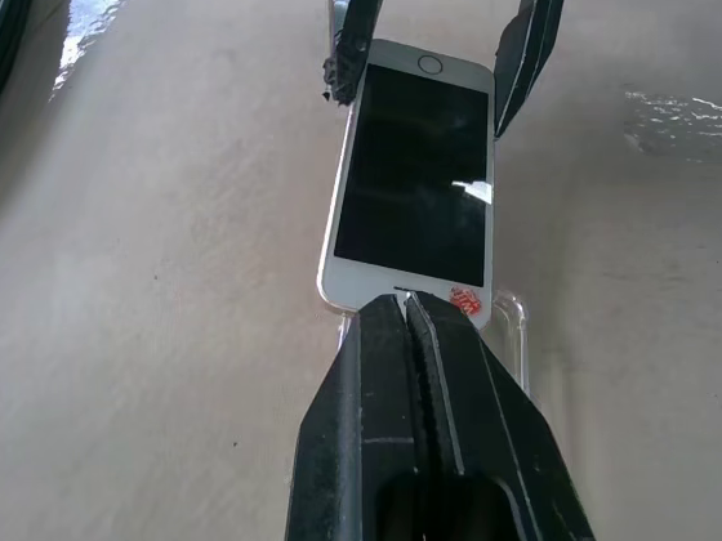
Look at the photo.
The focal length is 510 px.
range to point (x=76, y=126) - 22.0 cm
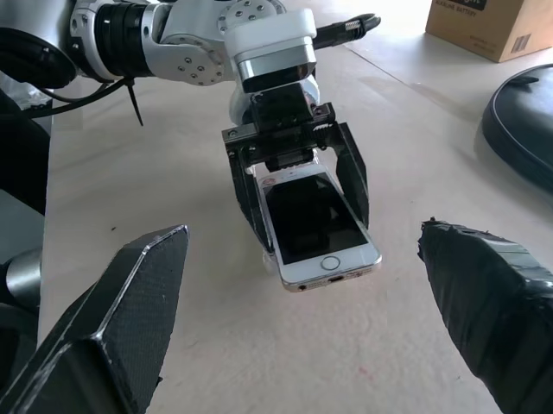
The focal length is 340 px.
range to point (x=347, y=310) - 21.2 cm
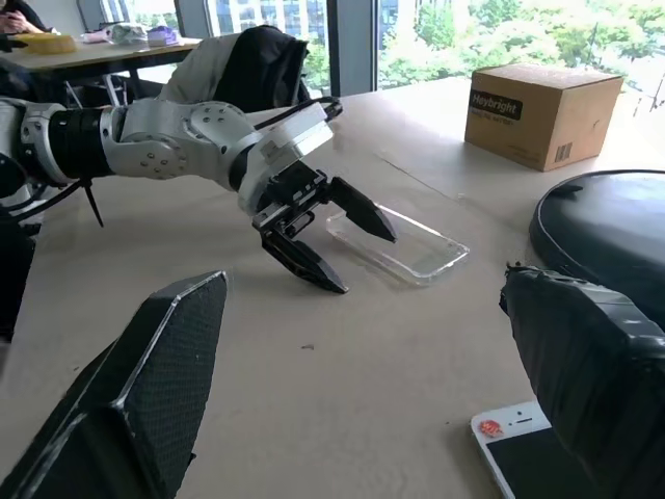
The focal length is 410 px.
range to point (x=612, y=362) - 6.3 cm
